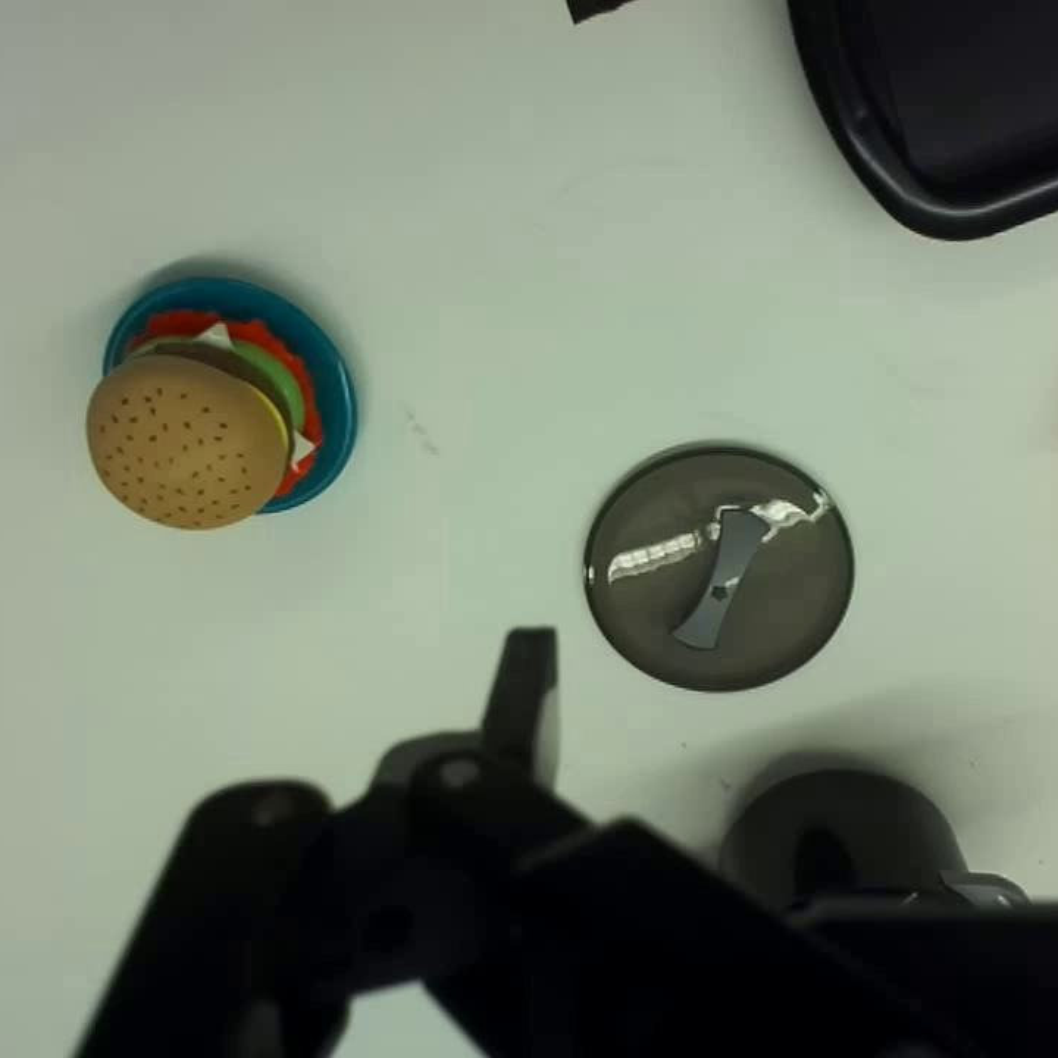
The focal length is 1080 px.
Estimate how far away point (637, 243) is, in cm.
40.4
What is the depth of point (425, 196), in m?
0.400
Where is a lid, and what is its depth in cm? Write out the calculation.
Pixel: (722, 563)
Opposite edges: (585, 569), (853, 569)
Apparent size = 853 - 585 = 268 px
Physical size ≈ 11.2 cm
Depth = focal length * physical size / apparent size = 1080 * 11.2 / 268 = 45.1 cm
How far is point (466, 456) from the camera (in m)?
0.440
